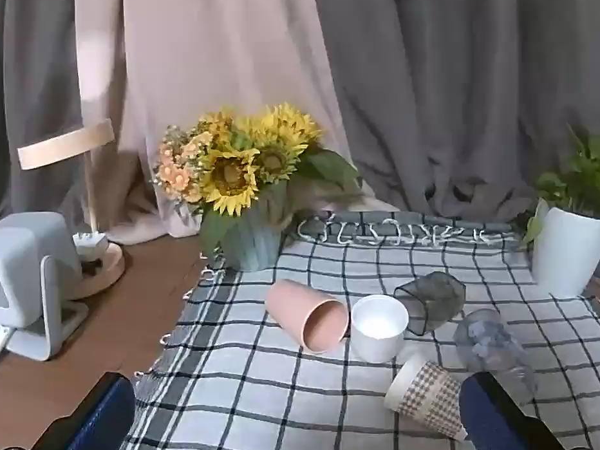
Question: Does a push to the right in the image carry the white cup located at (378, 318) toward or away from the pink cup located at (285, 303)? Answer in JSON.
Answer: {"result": "away from"}

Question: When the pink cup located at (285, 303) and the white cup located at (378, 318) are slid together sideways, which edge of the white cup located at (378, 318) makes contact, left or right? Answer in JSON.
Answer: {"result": "left"}

